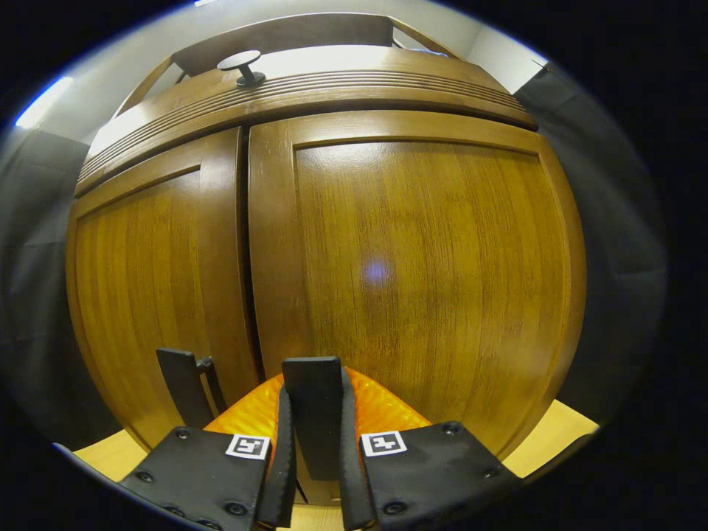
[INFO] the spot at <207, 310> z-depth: 5.6 inches
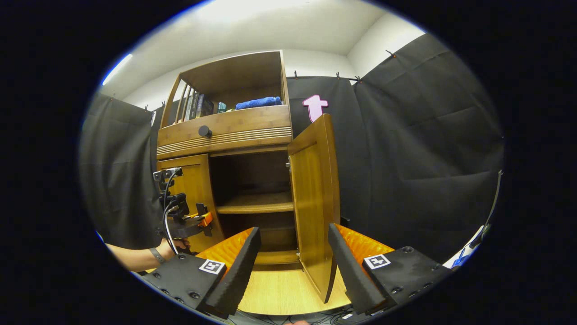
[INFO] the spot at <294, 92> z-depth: 40.5 inches
